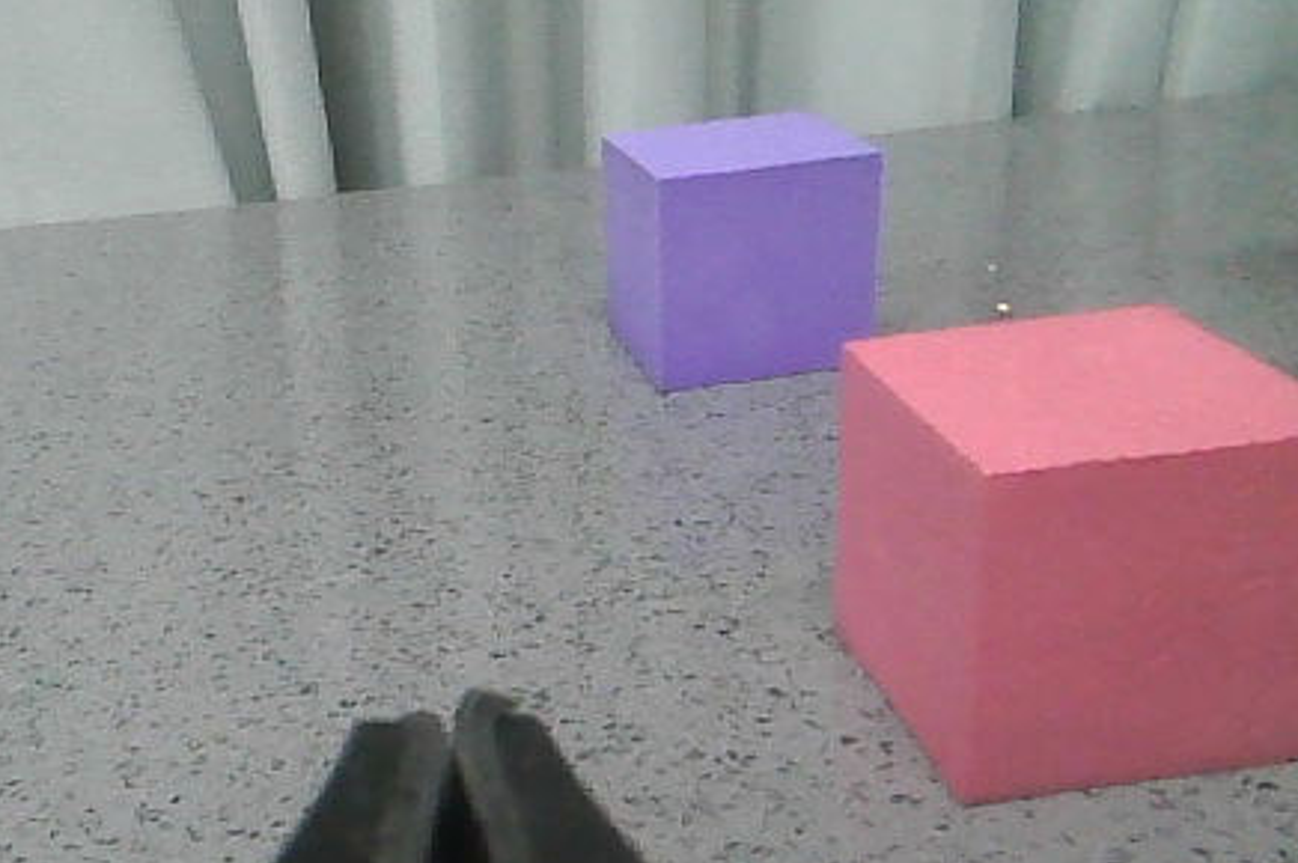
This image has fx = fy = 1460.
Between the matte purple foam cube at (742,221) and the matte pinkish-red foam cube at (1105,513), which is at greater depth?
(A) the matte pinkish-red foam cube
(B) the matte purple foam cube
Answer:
B
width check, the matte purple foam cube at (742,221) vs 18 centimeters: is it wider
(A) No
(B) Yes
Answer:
A
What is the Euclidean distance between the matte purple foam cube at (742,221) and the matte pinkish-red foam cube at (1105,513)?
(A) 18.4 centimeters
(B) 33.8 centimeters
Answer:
A
